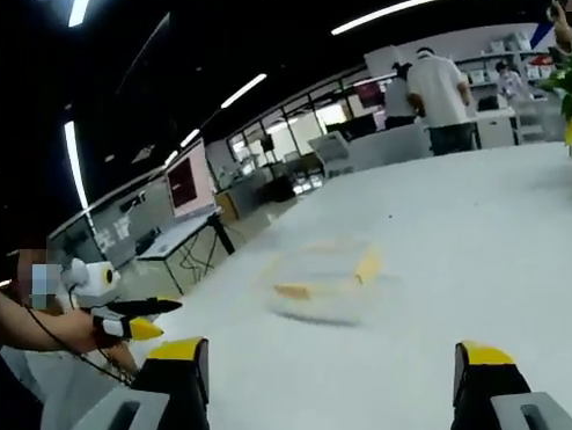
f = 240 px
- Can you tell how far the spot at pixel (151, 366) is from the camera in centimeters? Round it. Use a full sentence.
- The spot at pixel (151, 366) is at a depth of 7 centimetres.
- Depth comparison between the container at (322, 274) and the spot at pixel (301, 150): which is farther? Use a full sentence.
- Checking the container at (322, 274) against the spot at pixel (301, 150), the farther from the camera turns out to be the spot at pixel (301, 150).
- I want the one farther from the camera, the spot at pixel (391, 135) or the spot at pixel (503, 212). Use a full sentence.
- Out of the spot at pixel (391, 135) and the spot at pixel (503, 212), the one further from the camera is the spot at pixel (391, 135).
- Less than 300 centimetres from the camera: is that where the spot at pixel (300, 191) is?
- No.
